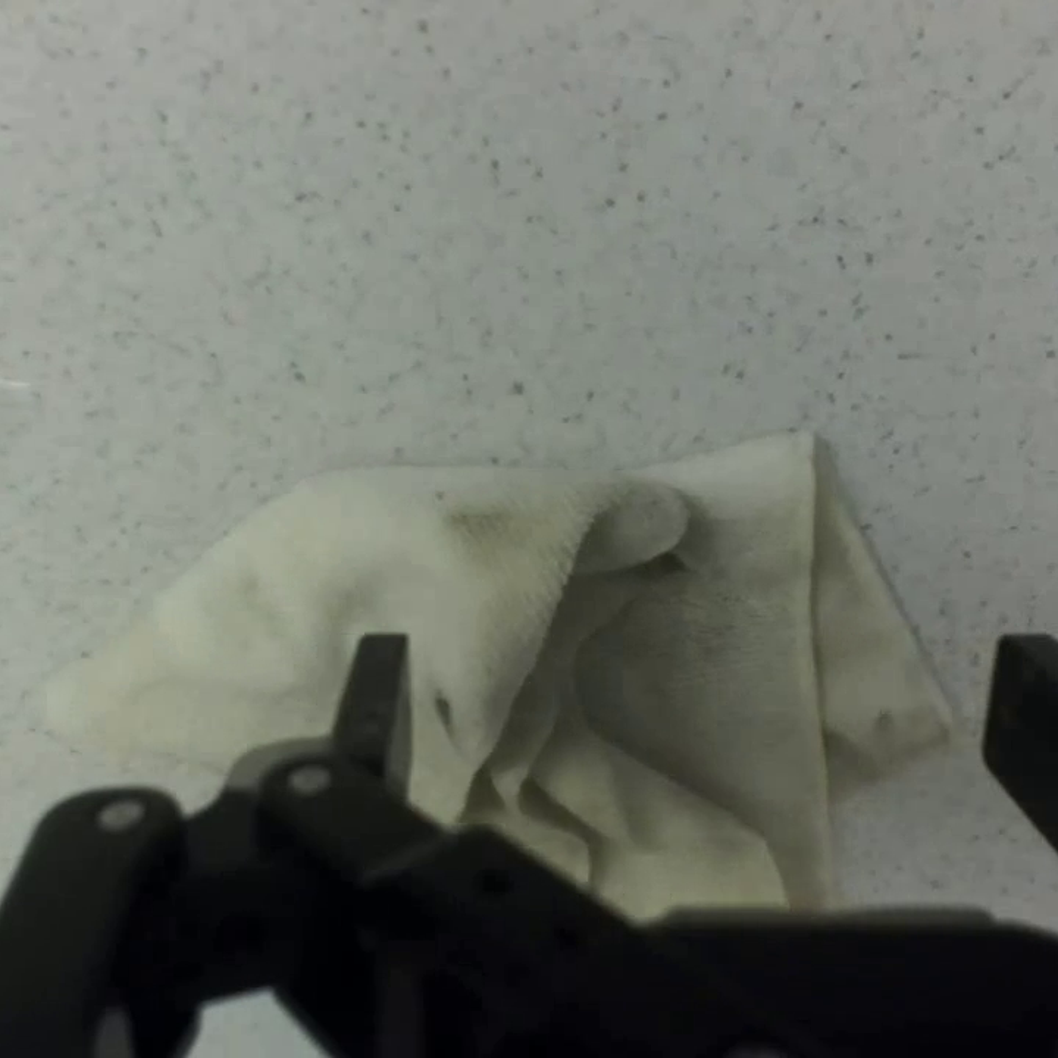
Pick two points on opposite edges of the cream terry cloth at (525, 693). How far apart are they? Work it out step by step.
Physical size: about 21.1 cm
Opposite edges: (65, 732), (925, 660)
Size in pixels = sqrt((925 - 65)^2 + (732 - 660)^2) = 863 px
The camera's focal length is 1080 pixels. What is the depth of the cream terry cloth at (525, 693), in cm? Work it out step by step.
Distance from the camera = focal length * physical size / size in pixels = 1080 * 21.1 / 863 = 26.4 cm
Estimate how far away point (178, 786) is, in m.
0.282
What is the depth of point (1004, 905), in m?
0.299
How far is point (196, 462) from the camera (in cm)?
24.8
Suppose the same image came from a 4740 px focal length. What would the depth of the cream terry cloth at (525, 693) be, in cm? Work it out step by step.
Distance from the camera = focal length * physical size / size in pixels = 4740 * 21.1 / 863 = 115.9 cm
